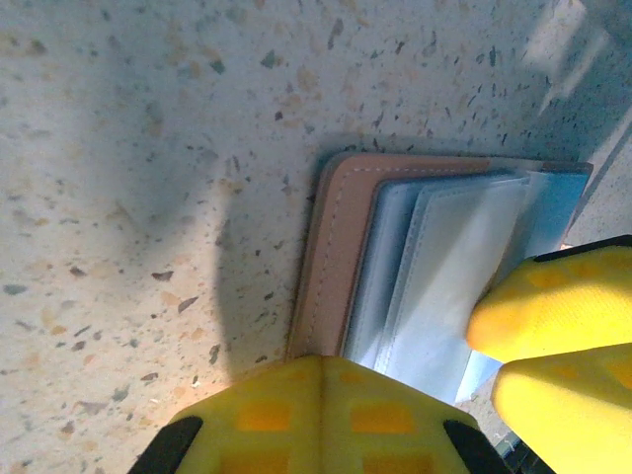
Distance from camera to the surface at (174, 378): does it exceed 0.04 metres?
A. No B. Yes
B
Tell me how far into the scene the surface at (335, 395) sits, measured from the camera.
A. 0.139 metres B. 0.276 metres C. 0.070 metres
C
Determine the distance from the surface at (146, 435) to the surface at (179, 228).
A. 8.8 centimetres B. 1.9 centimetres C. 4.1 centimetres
C
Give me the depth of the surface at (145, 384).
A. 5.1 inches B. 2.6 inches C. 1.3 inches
B
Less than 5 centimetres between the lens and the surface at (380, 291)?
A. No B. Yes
A
